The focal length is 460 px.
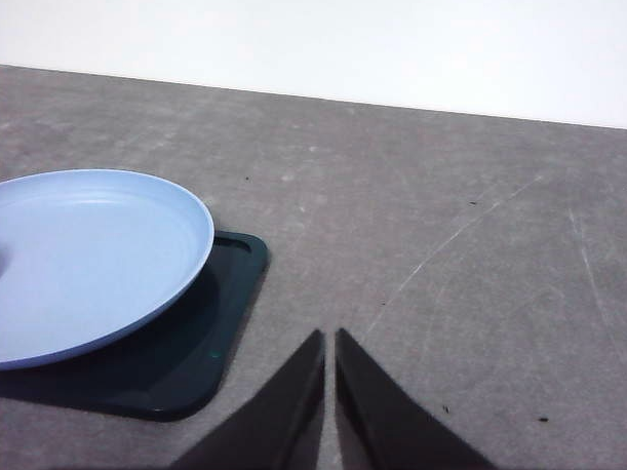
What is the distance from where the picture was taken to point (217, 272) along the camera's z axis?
1.082ft

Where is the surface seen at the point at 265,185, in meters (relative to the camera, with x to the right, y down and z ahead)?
(-0.047, -0.049, 0.453)

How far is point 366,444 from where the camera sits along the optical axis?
0.239 feet

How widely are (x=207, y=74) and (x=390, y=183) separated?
1.248ft

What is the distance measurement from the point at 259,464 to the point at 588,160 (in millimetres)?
619

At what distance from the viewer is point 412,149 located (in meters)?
0.556

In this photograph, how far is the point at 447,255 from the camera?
0.372m

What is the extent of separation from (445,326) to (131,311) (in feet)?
0.651

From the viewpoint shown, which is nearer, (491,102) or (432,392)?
(432,392)

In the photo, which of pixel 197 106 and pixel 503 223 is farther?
pixel 197 106

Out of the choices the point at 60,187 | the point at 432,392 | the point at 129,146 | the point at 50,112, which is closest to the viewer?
the point at 432,392

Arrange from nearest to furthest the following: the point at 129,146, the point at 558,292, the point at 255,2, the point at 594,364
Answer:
the point at 594,364 → the point at 558,292 → the point at 129,146 → the point at 255,2

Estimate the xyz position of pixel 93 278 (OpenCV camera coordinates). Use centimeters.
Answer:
(-14.4, 2.9, 31.2)

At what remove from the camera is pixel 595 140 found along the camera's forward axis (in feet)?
2.065

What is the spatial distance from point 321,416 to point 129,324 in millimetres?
173

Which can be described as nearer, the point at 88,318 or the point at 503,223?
the point at 88,318

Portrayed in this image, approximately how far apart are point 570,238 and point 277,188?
10.63 inches

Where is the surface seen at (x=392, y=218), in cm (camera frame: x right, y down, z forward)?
(7.1, -1.5, 41.7)

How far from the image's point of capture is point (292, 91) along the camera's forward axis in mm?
702

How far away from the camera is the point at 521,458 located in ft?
0.748

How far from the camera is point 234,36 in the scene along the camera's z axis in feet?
2.198

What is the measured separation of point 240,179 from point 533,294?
0.283m

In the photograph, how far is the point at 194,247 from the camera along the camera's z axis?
0.325 m
